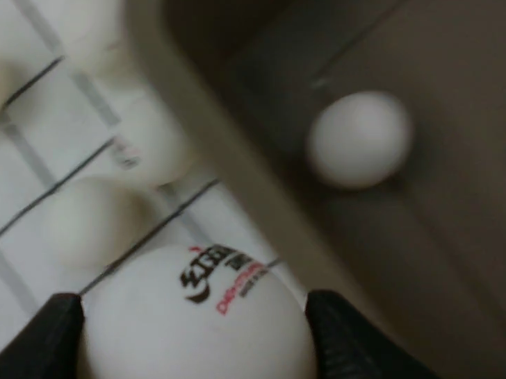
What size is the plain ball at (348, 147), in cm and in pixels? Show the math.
Actual span: about 4.4 cm
Endpoints: (315, 170), (405, 110)
Apparent span = sqrt((405 - 315)^2 + (170 - 110)^2) = 108 px
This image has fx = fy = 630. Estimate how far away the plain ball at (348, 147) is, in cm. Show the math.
Distance = focal length * actual span / apparent span = 630 * 4.4 / 108 = 25.7 cm
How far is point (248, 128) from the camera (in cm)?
28.9
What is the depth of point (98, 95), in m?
0.30
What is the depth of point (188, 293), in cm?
10.2
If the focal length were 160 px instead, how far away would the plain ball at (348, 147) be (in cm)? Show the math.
Distance = focal length * actual span / apparent span = 160 * 4.4 / 108 = 6.5 cm
